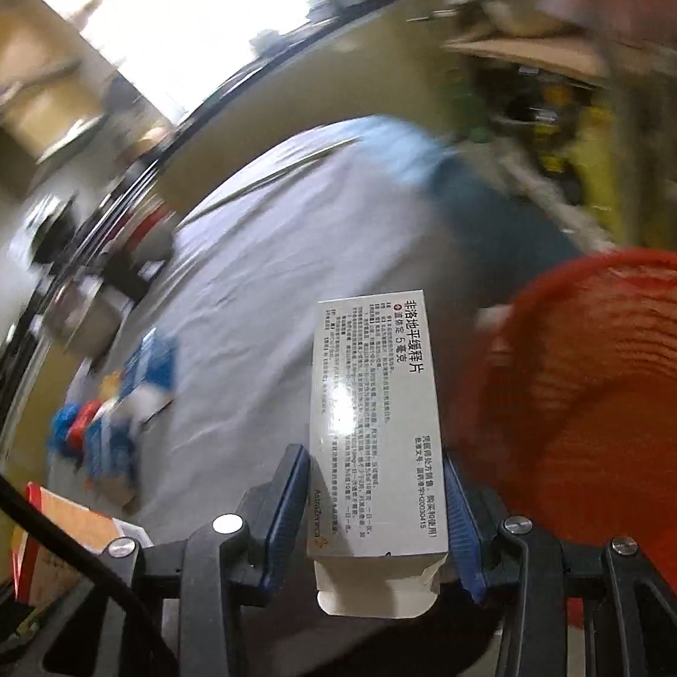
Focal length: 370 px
Operator: How far should the jaws open to grab the long white medicine box?
Robot: 4.1cm
Operator: If I'm looking through this camera, how far away is the long white medicine box?
Robot: 12.0cm
